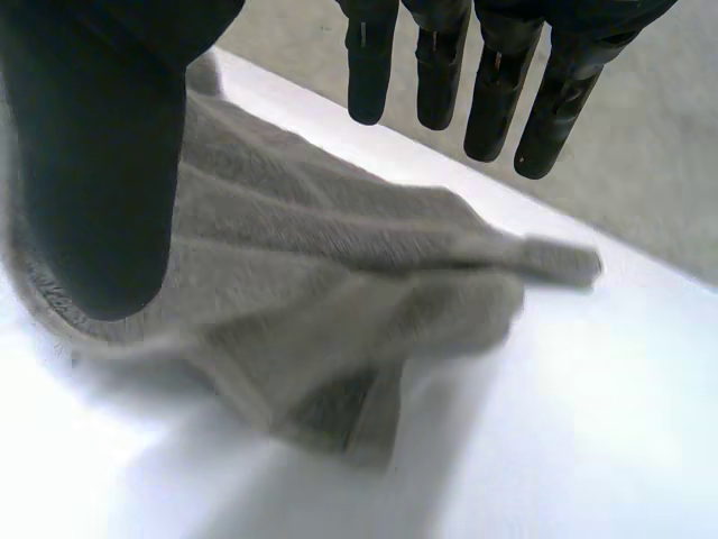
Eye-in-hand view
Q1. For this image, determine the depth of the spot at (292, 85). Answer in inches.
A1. It's 29.7 in away.

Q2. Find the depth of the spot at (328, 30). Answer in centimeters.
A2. Depth: 71.4 cm.

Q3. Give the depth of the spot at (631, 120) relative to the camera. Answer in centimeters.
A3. 54.4 cm from the camera.

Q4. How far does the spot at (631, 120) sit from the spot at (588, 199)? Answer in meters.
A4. Roughly 0.107 m in a straight line.

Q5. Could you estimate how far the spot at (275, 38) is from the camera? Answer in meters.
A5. Somewhere near 0.769 m.

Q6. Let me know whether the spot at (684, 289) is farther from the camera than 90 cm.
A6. Nope.

